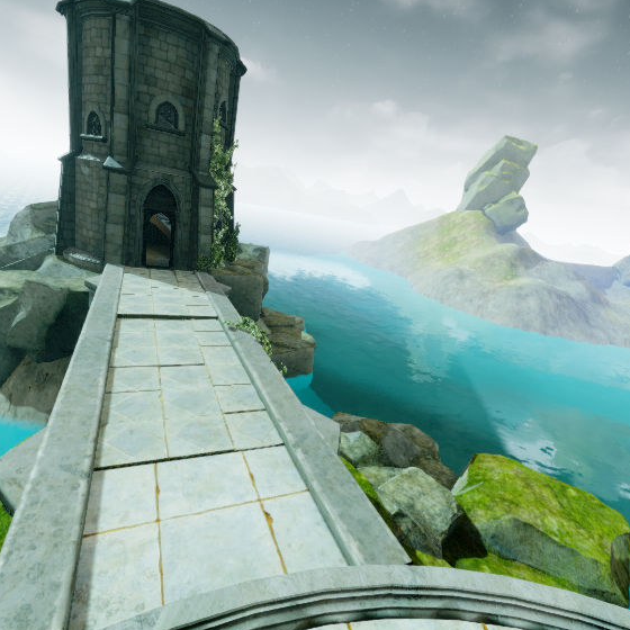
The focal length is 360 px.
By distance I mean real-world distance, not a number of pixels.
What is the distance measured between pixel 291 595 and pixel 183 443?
9.45 feet

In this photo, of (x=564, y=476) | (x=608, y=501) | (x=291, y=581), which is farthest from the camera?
(x=564, y=476)

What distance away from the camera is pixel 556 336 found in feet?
126

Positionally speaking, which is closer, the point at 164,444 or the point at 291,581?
the point at 291,581

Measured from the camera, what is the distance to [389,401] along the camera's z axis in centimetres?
3461

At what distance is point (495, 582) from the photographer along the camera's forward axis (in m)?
4.19

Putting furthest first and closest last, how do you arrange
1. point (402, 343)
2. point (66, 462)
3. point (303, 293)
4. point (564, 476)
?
point (303, 293) → point (402, 343) → point (564, 476) → point (66, 462)

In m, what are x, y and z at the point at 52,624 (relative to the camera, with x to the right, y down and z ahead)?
(-2.25, 2.65, 3.04)

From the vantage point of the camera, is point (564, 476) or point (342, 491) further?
point (564, 476)

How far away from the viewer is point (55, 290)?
485 inches

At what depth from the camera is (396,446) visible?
12.0 metres

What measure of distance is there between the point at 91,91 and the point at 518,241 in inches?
2631

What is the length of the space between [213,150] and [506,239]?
6055 cm

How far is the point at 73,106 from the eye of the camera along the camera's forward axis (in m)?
14.6

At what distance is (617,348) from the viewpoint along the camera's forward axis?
128ft

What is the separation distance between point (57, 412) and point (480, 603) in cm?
626

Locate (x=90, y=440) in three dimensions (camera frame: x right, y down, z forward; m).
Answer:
(-3.25, 1.81, 5.12)

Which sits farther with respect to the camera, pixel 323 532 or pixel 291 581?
pixel 323 532

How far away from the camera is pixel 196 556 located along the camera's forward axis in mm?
4075

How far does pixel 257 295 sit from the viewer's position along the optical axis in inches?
670

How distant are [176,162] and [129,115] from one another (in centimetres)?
226

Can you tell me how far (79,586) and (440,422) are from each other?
105 ft

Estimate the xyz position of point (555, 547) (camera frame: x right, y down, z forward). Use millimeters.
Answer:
(5160, 4997, 7952)
